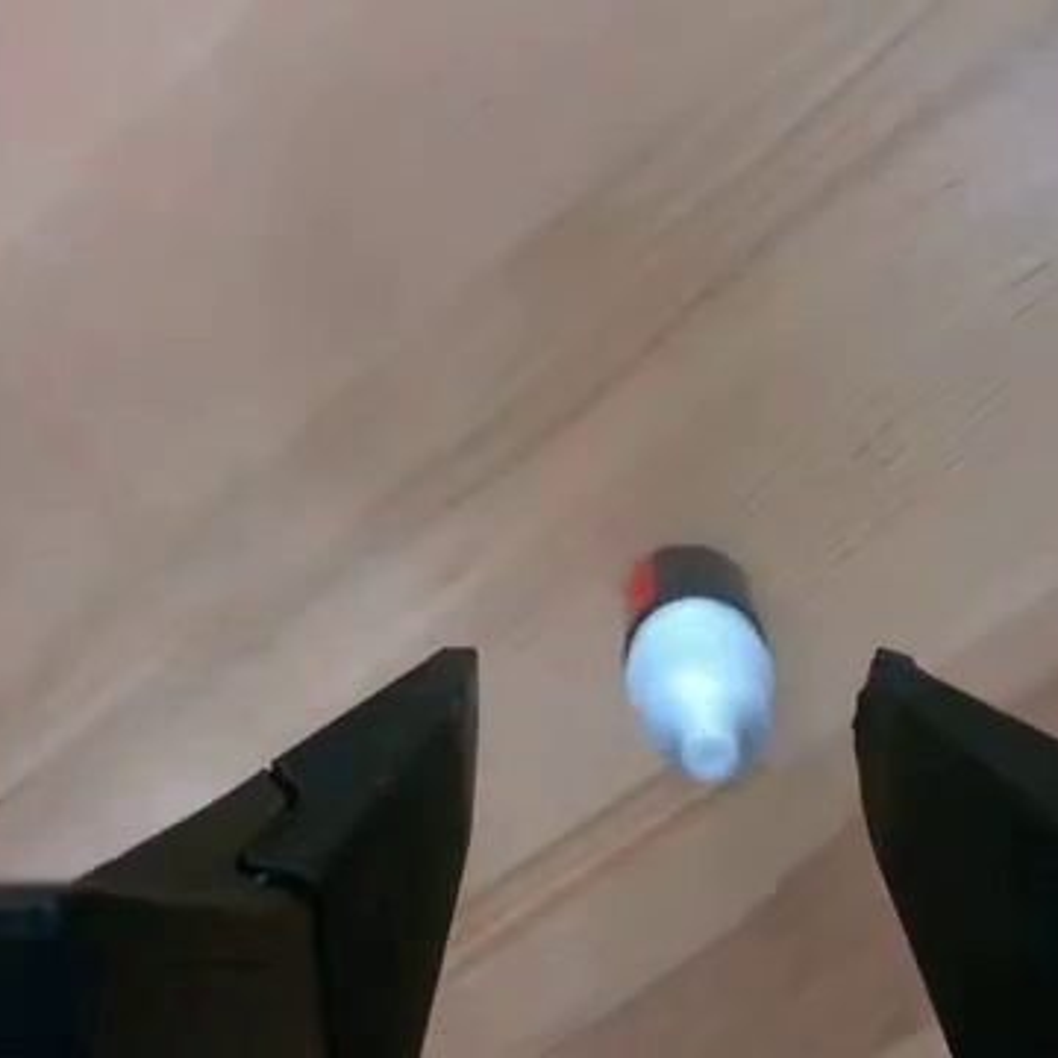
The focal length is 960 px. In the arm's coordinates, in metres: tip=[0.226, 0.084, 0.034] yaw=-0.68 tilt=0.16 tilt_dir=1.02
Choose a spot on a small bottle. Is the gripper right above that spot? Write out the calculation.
Small bottle: pixel (700, 674)
Spot straight below the gripper: (683, 704)
Offset right in the picture ≈ 0.002 m
Offset up in the picture ≈ 0.003 m
Picture right, in the arm's axes = (cos(yaw), sin(yaw)) = (cos(-0.68), sin(-0.68)) = (0.778, -0.629)
Picture up, in the arm's axes = (-sin(yaw), cos(yaw)) = (0.629, 0.778)
Move = offset right × picture right + offset up × picture up = 0.002 × (0.778, -0.629) + 0.003 × (0.629, 0.778) = (0.003, 0.001) m
New position = tip + move = (0.226, 0.084) + (0.003, 0.001) = (0.229, 0.085) m
Length of the move = √(0.003² + 0.001²) = 0.003 m
Lined up (within 0.02 m)? 0.003 < 0.02, so yes
